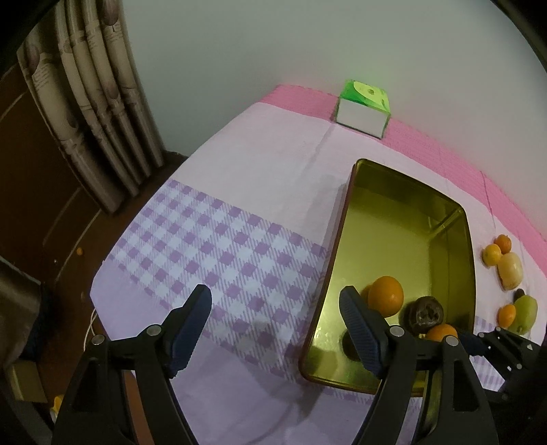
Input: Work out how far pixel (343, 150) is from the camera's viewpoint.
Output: Approximately 29.8 cm.
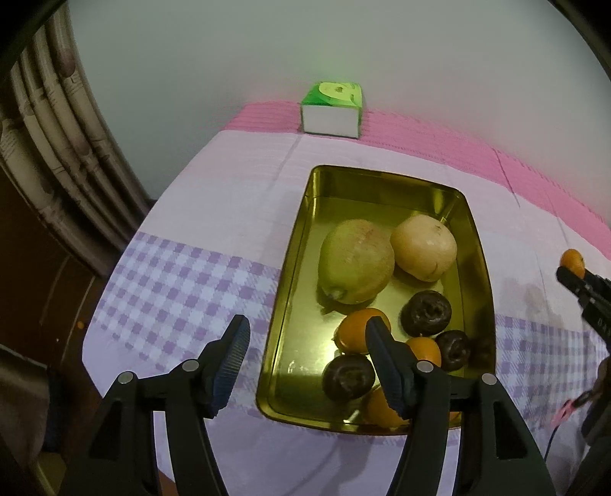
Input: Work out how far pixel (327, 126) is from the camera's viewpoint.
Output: Approximately 33.2 cm.
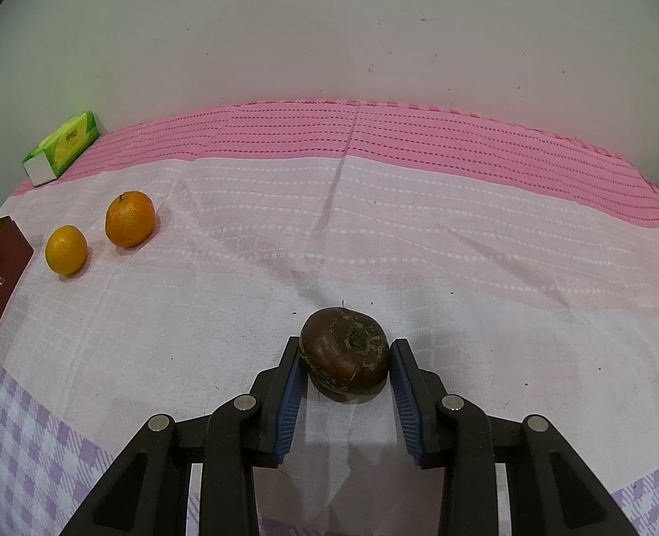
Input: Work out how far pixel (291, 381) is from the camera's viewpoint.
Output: Approximately 8.8 cm.
